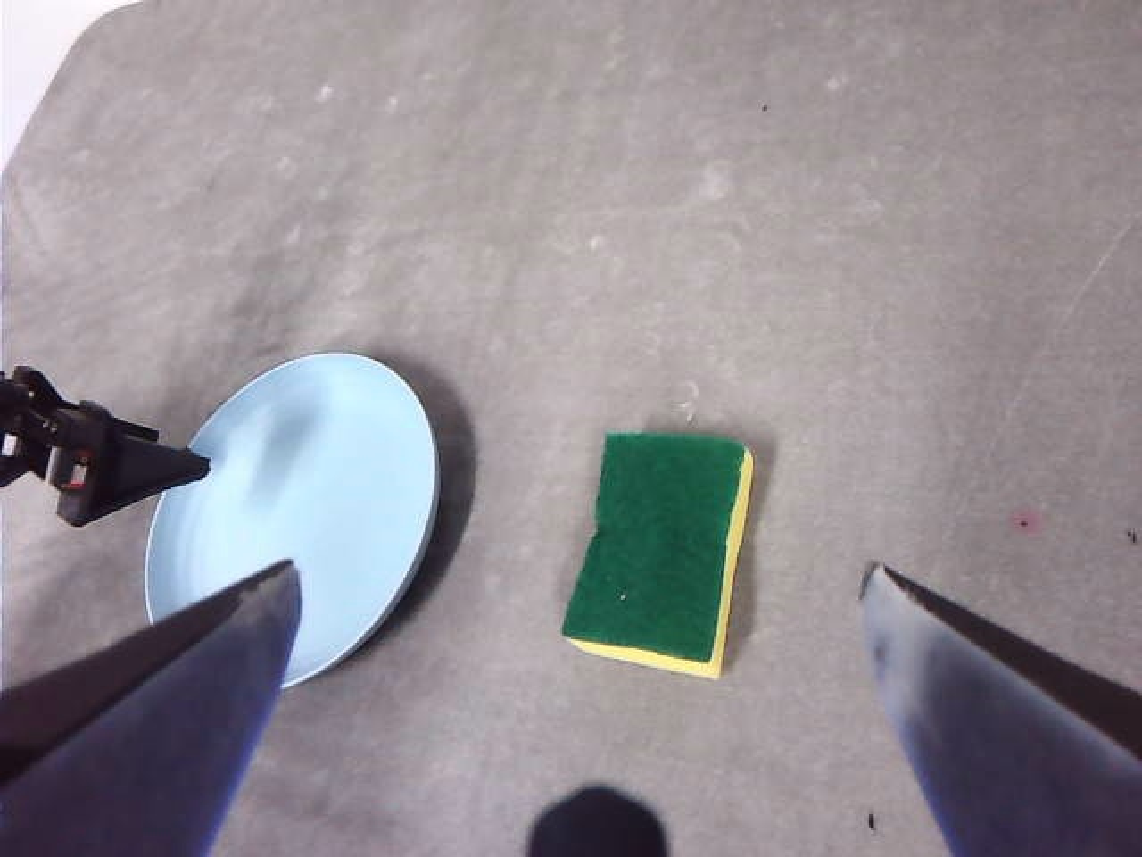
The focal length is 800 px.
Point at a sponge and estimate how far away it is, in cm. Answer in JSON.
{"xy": [648, 606], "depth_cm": 34.6}
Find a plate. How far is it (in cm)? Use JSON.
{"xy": [323, 481], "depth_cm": 48.1}
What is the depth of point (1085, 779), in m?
0.07
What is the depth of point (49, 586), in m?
0.55
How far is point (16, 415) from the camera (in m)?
0.38
